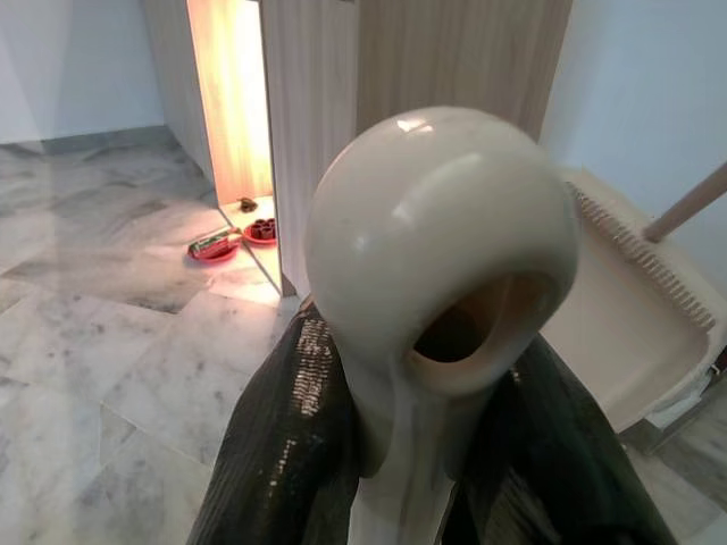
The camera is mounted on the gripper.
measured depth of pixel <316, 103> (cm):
85.3
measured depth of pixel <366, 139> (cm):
6.5
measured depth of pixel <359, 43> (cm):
69.7
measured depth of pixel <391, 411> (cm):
6.1
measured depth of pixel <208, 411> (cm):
101.3
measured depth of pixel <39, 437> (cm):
94.7
